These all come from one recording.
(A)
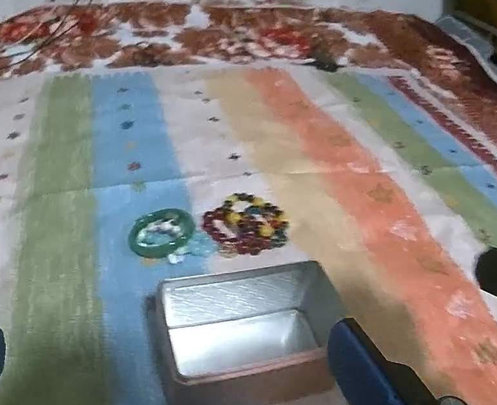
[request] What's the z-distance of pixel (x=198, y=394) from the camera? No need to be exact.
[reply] About 0.25 m.
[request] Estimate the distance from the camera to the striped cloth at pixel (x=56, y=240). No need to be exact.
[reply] About 0.39 m.
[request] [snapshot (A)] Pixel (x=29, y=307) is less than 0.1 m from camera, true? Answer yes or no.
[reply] No.
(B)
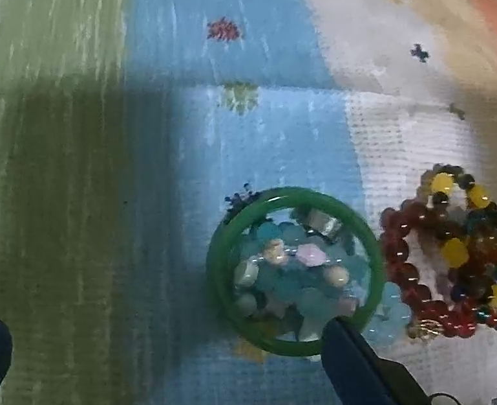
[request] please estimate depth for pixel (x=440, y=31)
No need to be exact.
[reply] About 0.27 m.
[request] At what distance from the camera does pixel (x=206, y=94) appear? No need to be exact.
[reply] About 0.20 m.
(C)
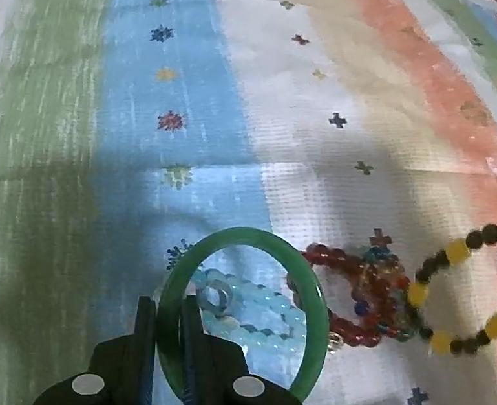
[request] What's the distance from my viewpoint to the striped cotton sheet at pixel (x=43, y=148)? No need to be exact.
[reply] About 0.26 m.
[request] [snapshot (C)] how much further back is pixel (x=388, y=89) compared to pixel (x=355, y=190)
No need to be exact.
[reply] About 0.08 m.
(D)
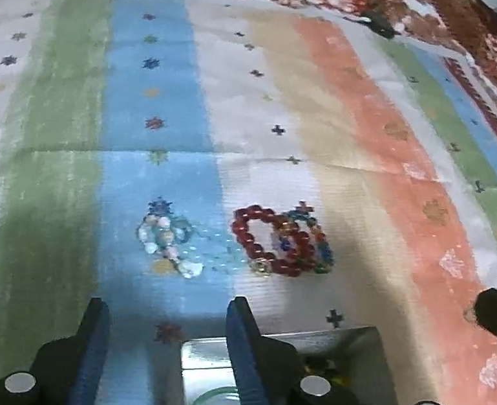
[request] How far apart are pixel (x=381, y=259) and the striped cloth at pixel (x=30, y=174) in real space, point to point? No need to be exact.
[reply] About 0.35 m.
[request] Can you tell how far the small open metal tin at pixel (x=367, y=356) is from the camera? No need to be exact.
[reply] About 0.26 m.
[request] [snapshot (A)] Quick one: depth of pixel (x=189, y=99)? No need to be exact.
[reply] About 0.70 m.
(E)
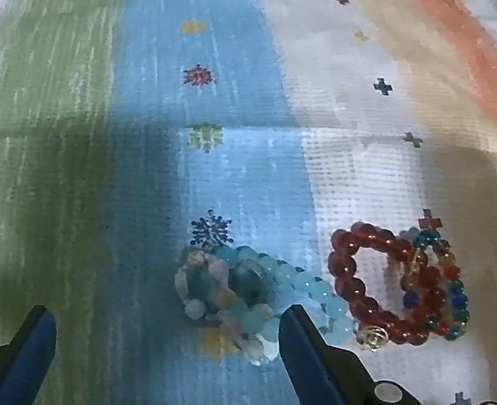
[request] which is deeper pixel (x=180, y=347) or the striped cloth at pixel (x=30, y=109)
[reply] The striped cloth at pixel (x=30, y=109).
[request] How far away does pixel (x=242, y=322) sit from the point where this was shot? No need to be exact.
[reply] About 0.19 m.
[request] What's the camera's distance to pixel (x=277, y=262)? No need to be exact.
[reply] About 0.21 m.
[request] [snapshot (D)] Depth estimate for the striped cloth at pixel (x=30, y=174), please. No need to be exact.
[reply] About 0.32 m.
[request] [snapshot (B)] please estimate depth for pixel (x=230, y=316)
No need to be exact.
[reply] About 0.15 m.
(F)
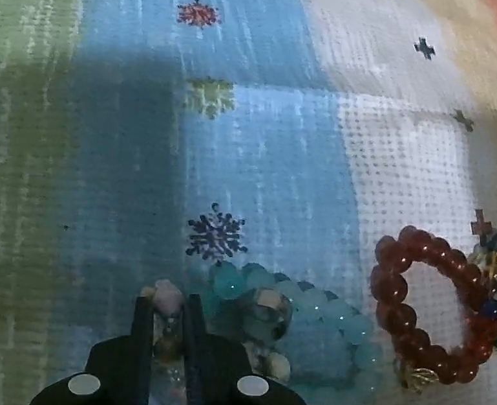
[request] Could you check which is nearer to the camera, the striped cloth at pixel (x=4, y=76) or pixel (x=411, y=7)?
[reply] The striped cloth at pixel (x=4, y=76).
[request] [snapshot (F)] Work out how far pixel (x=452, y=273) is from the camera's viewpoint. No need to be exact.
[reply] About 0.17 m.
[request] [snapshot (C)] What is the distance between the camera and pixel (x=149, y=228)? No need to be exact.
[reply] About 0.25 m.
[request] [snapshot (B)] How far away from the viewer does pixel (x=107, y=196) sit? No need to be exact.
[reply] About 0.16 m.
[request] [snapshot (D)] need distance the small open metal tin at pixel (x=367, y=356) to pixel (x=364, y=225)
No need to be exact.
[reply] About 0.17 m.
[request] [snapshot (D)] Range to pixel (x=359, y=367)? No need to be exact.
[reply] About 0.26 m.
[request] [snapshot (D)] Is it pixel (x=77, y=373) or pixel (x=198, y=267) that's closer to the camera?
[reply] Pixel (x=77, y=373).
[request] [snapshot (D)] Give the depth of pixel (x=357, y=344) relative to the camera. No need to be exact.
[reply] About 0.27 m.
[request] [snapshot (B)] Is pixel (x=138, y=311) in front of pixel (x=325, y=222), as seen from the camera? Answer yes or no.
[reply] Yes.
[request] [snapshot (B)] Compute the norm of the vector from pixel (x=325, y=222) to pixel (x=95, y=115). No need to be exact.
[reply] About 0.12 m.
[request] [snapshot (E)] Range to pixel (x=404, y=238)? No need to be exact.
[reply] About 0.23 m.
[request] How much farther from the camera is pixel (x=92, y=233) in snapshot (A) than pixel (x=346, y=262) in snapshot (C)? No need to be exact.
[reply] 0.15 m.
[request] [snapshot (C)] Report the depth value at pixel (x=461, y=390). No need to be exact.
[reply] About 0.23 m.
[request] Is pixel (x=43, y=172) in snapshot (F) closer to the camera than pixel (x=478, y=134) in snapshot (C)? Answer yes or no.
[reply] Yes.
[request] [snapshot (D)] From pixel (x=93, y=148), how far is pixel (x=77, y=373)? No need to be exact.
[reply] About 0.32 m.
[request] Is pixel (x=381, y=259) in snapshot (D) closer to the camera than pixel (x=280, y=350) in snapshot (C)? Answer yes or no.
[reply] No.
